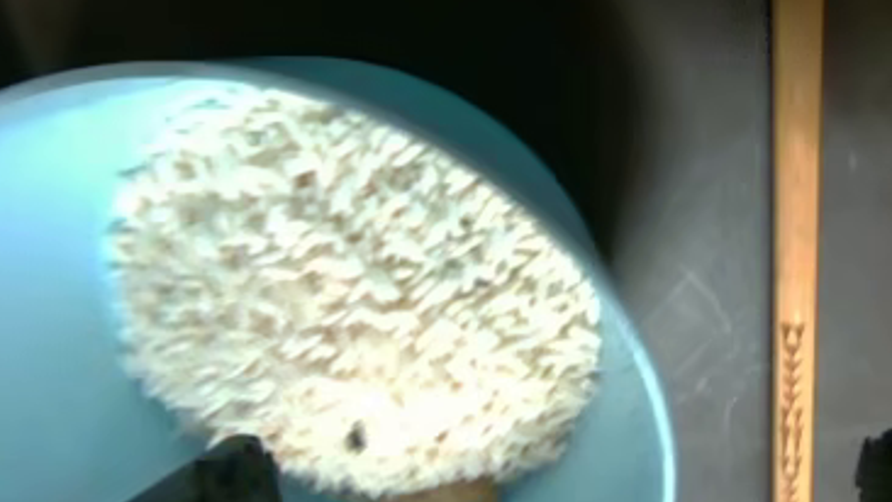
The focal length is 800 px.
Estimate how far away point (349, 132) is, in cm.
13.3
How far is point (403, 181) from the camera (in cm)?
13.6
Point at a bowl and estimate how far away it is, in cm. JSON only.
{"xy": [10, 437], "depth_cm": 12.6}
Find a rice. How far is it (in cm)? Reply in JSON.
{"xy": [357, 303], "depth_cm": 14.4}
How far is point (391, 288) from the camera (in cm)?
14.2
